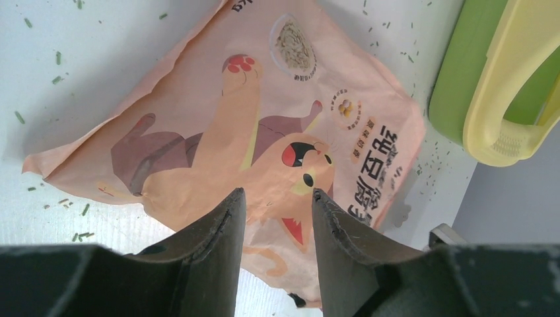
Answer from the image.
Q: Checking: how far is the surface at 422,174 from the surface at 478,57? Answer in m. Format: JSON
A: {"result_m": 0.220}
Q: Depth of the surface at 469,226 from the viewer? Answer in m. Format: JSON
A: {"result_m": 0.720}
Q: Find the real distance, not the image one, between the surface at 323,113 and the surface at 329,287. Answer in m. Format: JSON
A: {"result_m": 0.192}
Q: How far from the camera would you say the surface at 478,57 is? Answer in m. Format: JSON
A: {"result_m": 0.382}
